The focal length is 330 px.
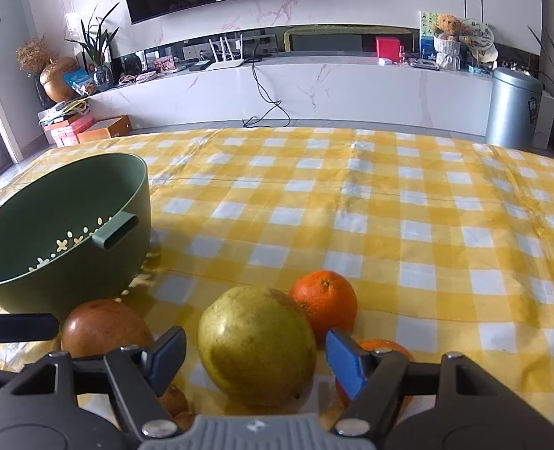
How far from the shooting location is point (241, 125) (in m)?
1.67

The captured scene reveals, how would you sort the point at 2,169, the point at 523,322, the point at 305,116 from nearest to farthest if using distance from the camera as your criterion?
the point at 523,322, the point at 305,116, the point at 2,169

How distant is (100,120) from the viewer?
1.95m

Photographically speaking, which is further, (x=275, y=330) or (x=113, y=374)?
(x=275, y=330)

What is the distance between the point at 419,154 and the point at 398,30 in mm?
1514

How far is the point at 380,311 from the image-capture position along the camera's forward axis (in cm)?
22.2

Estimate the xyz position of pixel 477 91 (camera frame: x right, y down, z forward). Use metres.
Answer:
(0.990, -0.676, 1.308)

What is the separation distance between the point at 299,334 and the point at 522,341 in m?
0.17

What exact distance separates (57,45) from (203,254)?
105.20 inches

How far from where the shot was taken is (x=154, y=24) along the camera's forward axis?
171.0cm

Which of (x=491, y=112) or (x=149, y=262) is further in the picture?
(x=491, y=112)

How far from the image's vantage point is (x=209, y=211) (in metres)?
0.34

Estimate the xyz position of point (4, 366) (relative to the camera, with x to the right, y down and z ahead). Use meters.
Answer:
(-0.241, 0.119, 0.195)

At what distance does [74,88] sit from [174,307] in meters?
2.35

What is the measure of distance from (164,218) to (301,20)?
1.68 m

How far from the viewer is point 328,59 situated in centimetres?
153.9

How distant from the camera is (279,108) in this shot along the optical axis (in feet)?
5.43

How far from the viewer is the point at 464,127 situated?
1434mm

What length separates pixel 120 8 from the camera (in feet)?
5.38

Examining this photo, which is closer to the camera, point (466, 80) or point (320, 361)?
point (320, 361)

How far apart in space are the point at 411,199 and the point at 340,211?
0.266 feet

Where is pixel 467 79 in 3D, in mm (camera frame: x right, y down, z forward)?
(926, -725, 1290)

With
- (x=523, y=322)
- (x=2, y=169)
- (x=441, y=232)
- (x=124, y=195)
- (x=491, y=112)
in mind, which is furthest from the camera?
(x=2, y=169)
